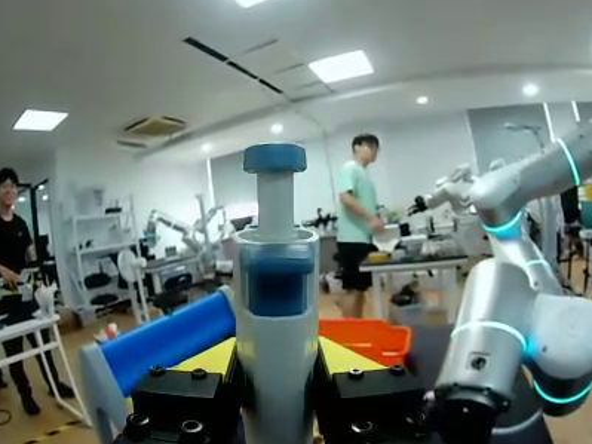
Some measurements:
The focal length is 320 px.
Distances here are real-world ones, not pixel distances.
The distance separating pixel x=411, y=149 and pixel x=54, y=257 is roughly 21.2 feet.
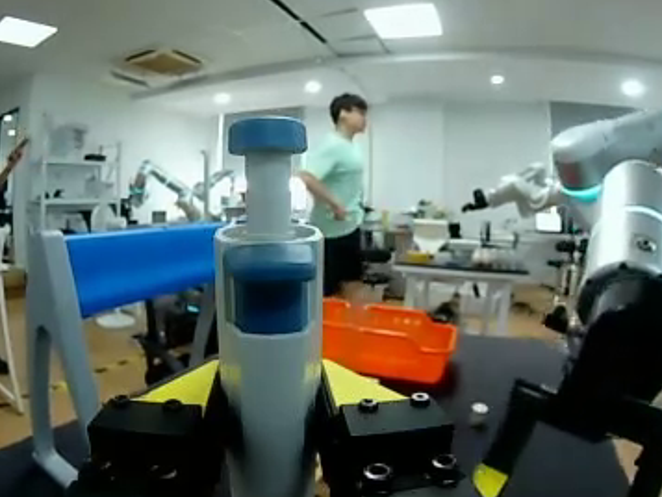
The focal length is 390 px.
The distance separating pixel x=234, y=49 and pixel x=468, y=39 is roughly 7.8 feet.
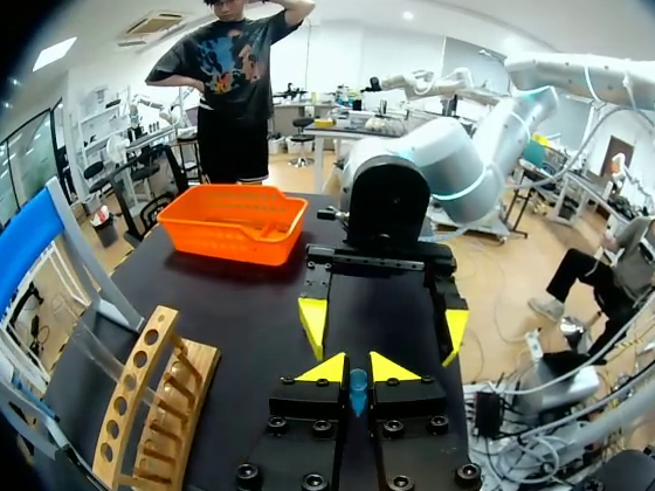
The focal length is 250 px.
The distance separating pixel x=464, y=375 and pixel x=528, y=313 is roughly 2.4 feet.
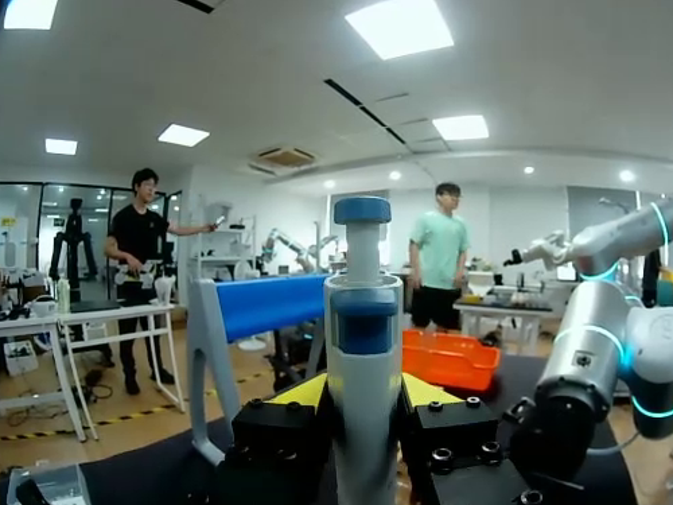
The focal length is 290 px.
The distance separating pixel x=128, y=360 and pixel x=380, y=24 is roughly 9.6 feet.
